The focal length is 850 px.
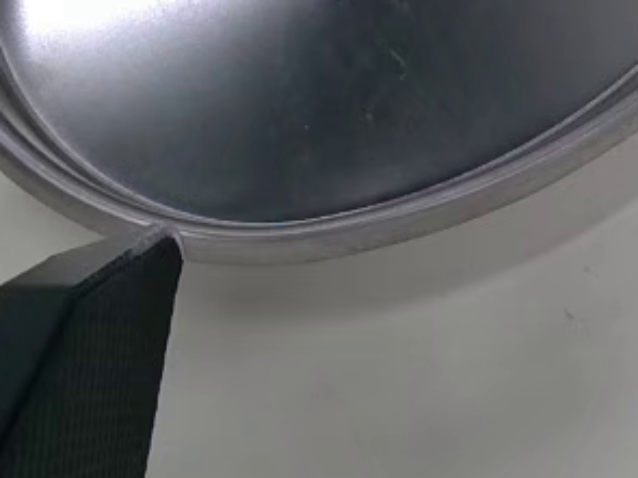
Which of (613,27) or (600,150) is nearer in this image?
(600,150)

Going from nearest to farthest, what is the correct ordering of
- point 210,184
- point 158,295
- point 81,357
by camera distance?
point 81,357 → point 158,295 → point 210,184

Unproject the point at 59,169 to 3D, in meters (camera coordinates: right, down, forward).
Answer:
(-0.041, -0.011, 0.138)

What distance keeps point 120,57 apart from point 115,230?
41mm

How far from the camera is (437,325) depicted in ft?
0.498

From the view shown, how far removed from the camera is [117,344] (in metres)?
0.082

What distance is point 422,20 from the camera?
0.161 metres

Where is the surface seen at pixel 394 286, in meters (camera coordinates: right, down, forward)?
(0.014, 0.009, 0.154)

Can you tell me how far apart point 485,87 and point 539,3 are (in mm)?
21

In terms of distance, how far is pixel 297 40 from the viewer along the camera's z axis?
0.529 ft

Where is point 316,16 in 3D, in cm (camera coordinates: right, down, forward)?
(0.0, -4.3, 16.1)

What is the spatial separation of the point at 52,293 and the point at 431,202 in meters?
0.073

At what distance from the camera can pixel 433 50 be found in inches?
6.31

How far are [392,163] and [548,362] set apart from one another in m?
0.046

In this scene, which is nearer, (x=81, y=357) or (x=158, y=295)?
(x=81, y=357)

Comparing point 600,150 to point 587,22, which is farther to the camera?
point 587,22

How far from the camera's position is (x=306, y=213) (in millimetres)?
156

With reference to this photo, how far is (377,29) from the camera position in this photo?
0.161 metres

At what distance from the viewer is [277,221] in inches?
6.09

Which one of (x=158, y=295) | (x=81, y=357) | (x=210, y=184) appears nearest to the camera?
(x=81, y=357)

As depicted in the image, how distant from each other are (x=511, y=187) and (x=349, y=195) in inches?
1.29

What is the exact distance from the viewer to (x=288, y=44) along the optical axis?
0.161 metres
